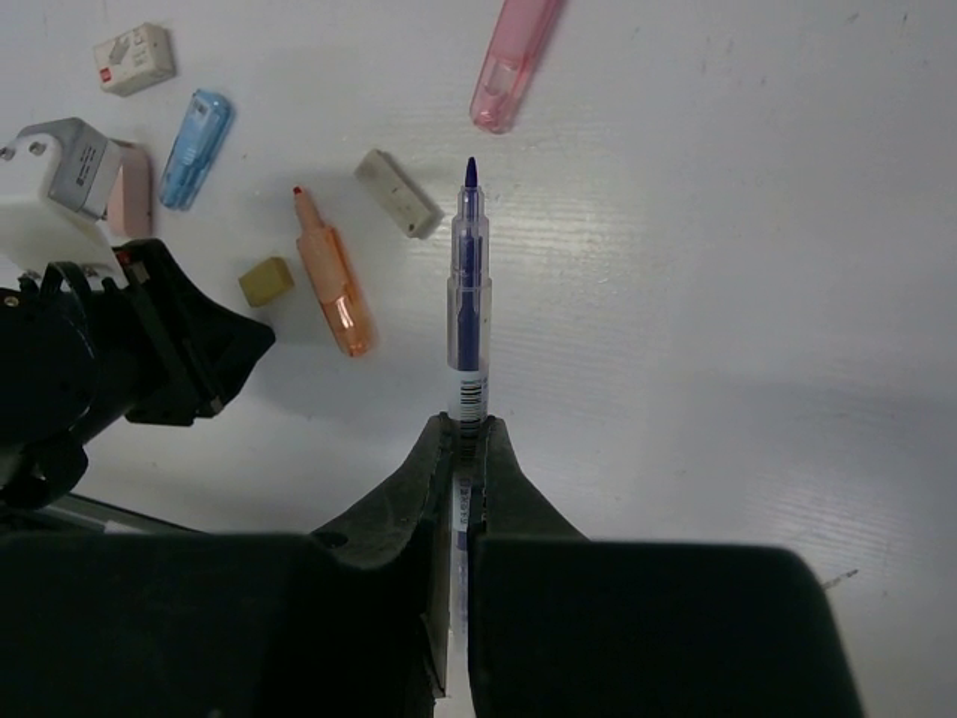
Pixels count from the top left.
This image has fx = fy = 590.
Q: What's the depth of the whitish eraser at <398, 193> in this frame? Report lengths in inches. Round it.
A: approximately 13 inches
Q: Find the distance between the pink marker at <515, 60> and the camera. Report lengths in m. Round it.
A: approximately 0.31 metres
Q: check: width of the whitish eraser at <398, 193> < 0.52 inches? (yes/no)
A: no
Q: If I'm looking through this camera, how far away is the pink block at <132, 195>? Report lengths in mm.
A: approximately 408 millimetres
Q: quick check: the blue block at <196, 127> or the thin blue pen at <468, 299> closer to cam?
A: the thin blue pen
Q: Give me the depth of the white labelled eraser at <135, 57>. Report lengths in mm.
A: approximately 389 millimetres
